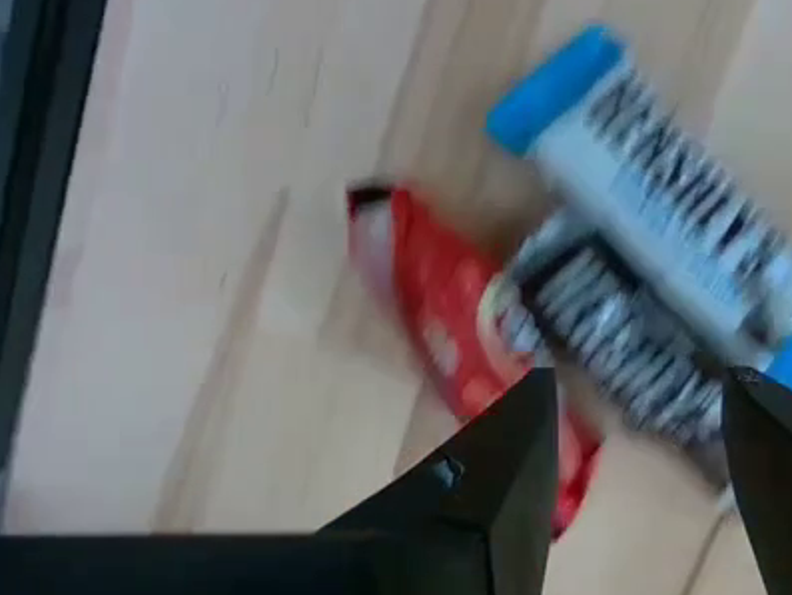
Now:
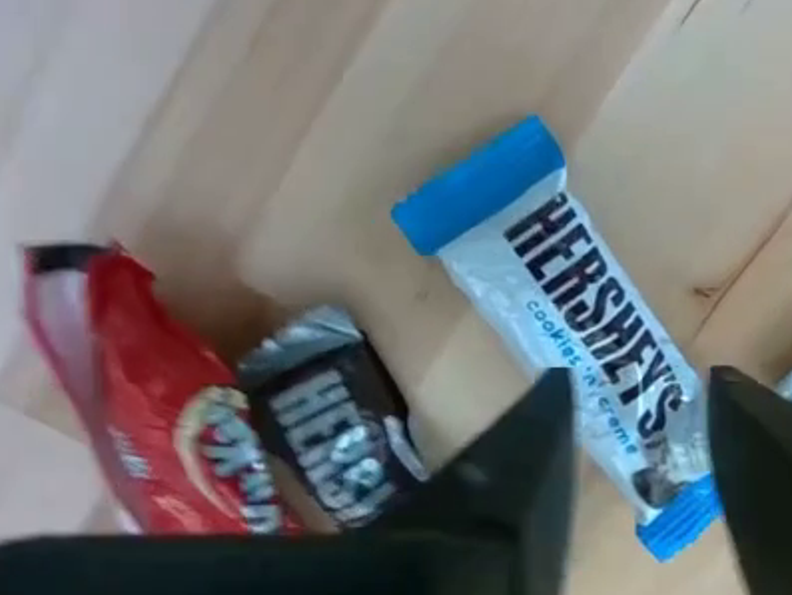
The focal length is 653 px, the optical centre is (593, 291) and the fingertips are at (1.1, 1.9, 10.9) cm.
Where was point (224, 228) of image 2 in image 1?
[473, 159]
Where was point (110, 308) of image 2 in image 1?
[414, 229]
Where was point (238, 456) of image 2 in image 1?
[522, 340]
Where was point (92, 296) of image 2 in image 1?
[399, 220]
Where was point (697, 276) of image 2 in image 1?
out of view
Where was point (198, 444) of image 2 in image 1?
[492, 332]
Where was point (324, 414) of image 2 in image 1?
[583, 293]
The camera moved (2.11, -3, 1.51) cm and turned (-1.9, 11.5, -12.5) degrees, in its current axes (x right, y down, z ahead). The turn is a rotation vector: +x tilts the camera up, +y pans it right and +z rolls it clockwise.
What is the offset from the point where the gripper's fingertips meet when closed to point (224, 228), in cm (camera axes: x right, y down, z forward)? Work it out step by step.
In image 1: (473, 159)
Lens distortion: small
Without the rotation = (473, 159) rotated by (1.9, -11.5, 12.5) degrees = (367, 89)
Parallax in x = 367 - 224 = 143 px
Pixels from centre = 367 - 593 = -226 px
Depth = (focal length · move right - pixels from centre · move ahead) / parallax = (653 · 2.11 - (-226) · 1.51) / 143 = (1377.83 - (-341.26)) / 143 = 1719.09 / 143 = 12.0 cm
Right of the camera = (x - centre x) · depth / focal length = (224 - 593) · 12.0 / 653 = -6.8 cm
Down from the camera = (y - centre y) · depth / focal length = (228 - 291) · 12.0 / 653 = -1.2 cm
From the fingertips = (right, down, depth) - fingertips = (-6.8, -1.2, 12.0) - (1.1, 1.9, 10.9) = (-7.9, -3.1, 1.1) cm
Between the fingers? no
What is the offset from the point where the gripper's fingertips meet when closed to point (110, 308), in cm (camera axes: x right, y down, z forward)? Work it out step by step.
In image 1: (414, 229)
Lens distortion: small
Without the rotation = (414, 229) rotated by (1.9, -11.5, 12.5) degrees = (285, 146)
Parallax in x = 285 - 110 = 175 px
Pixels from centre = 285 - 593 = -308 px
Depth = (focal length · move right - pixels from centre · move ahead) / parallax = (653 · 2.11 - (-308) · 1.51) / 175 = (1377.83 - (-465.08)) / 175 = 1842.91 / 175 = 10.5 cm
Right of the camera = (x - centre x) · depth / focal length = (110 - 593) · 10.5 / 653 = -7.8 cm
Down from the camera = (y - centre y) · depth / focal length = (308 - 291) · 10.5 / 653 = 0.3 cm
From the fingertips = (right, down, depth) - fingertips = (-7.8, 0.3, 10.5) - (1.1, 1.9, 10.9) = (-8.9, -1.6, -0.4) cm
Between the fingers? no
